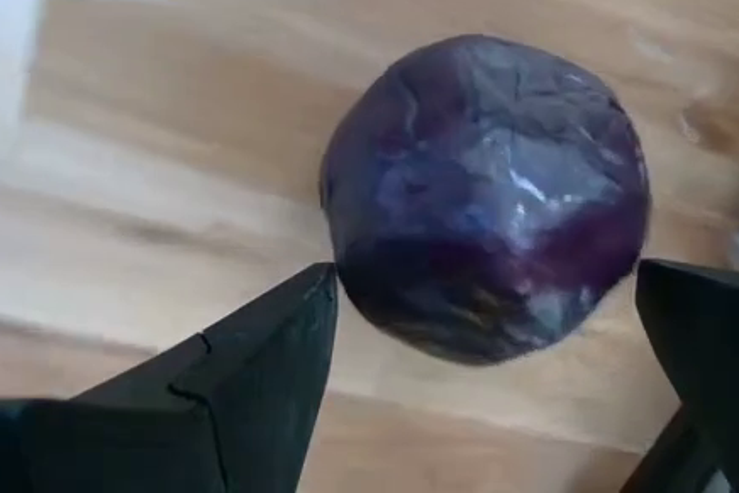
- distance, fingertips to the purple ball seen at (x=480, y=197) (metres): 0.03
